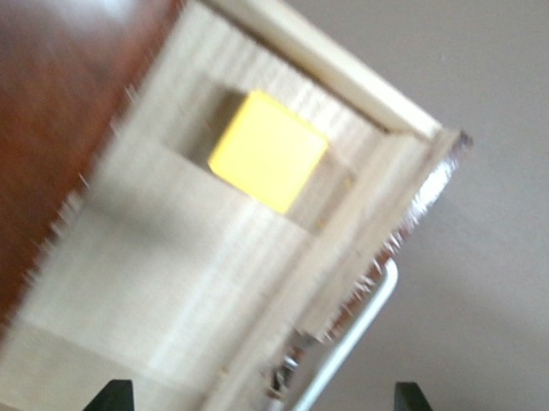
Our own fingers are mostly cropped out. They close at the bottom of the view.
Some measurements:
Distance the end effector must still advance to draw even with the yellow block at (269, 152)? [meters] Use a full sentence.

Along the tool axis, the yellow block at (269, 152) sits beyond the tool tip by 0.079m.

